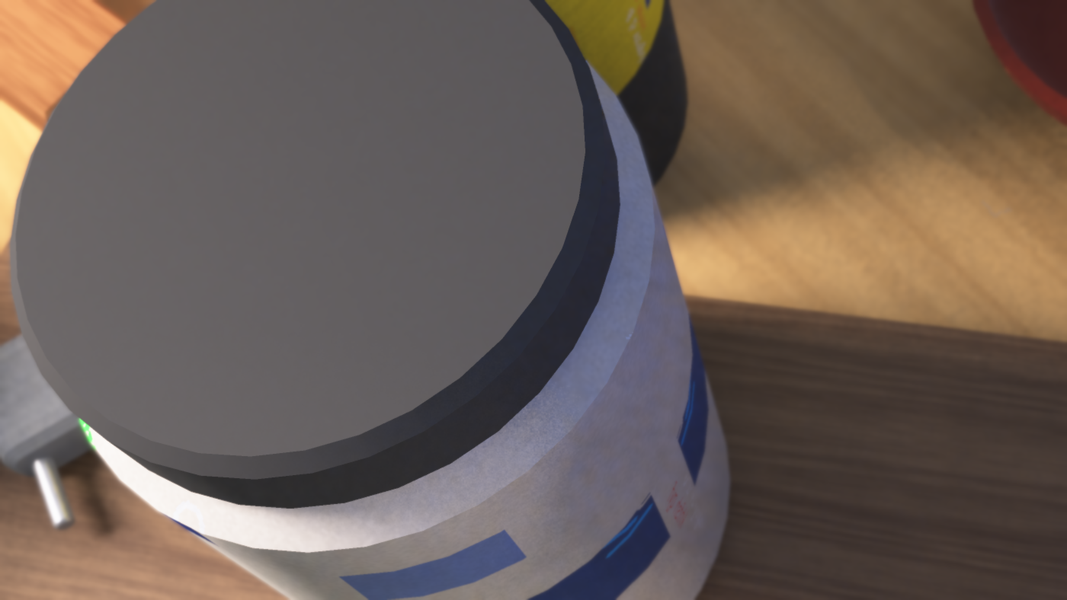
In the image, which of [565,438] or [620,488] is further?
[620,488]

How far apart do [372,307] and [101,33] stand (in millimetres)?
192

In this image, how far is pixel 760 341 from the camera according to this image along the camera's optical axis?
29.1 cm

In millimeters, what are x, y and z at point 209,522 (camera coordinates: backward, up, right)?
(-178, -28, -40)

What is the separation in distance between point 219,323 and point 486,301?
3.2cm

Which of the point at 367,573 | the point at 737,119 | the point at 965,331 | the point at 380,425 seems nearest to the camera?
the point at 380,425

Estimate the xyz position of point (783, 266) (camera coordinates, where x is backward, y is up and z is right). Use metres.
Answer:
(-0.299, 0.007, 0.052)

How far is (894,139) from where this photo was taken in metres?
0.306

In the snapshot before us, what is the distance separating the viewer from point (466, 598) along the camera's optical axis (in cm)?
20.0

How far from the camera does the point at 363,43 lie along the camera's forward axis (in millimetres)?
182

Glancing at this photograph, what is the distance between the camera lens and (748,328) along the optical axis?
29.3 centimetres

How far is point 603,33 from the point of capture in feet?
0.858

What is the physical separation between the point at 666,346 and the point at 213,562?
5.47 inches

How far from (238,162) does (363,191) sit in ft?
0.058

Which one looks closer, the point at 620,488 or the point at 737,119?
the point at 620,488

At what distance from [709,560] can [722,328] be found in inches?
2.05

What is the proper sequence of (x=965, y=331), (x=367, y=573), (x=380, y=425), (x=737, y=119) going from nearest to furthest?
(x=380, y=425), (x=367, y=573), (x=965, y=331), (x=737, y=119)

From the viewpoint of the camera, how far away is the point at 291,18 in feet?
0.610

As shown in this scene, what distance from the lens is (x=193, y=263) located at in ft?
0.567

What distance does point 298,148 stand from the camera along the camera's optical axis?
6.96 inches

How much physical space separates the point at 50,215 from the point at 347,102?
0.132 feet

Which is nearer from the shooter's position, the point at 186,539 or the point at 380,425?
the point at 380,425

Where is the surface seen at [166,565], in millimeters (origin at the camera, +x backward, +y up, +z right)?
(-298, -55, -76)
